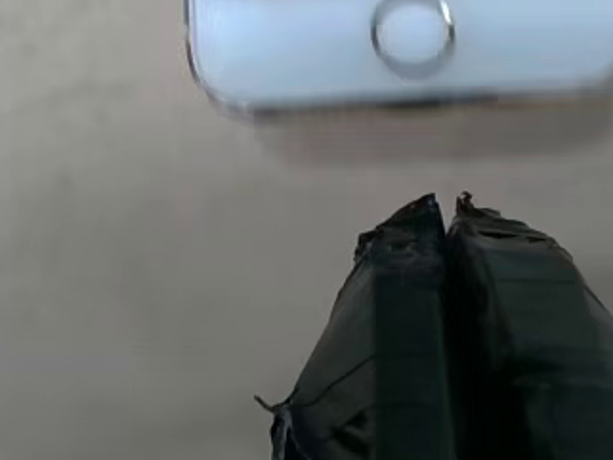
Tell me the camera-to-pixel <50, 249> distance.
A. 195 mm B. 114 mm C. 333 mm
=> B
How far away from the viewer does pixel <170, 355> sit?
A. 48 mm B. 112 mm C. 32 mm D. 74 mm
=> B
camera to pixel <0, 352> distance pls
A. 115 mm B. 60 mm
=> A
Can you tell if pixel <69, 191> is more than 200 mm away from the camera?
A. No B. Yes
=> A
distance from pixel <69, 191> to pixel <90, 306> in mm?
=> 17 mm
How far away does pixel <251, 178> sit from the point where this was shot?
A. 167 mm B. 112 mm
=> B
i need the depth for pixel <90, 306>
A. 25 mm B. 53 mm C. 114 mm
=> C
